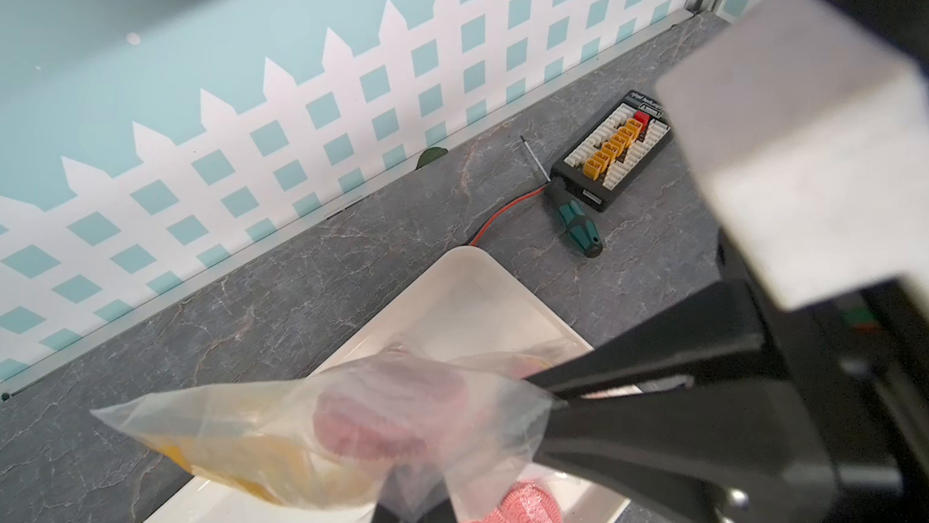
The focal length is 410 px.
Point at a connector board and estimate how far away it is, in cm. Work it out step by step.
Pixel: (608, 151)
Edges: (587, 122), (638, 170)
Span in the image = √((638 − 587)² + (170 − 122)²) = 70 px
Physical span ≈ 7.6 cm
Distance from the camera = focal length × physical span / span in the image = 410 × 7.6 / 70 = 44.5 cm
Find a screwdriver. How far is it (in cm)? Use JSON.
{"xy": [580, 226], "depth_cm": 38.0}
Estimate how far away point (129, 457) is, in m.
0.362
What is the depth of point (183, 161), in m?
0.378
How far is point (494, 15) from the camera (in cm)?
43.9
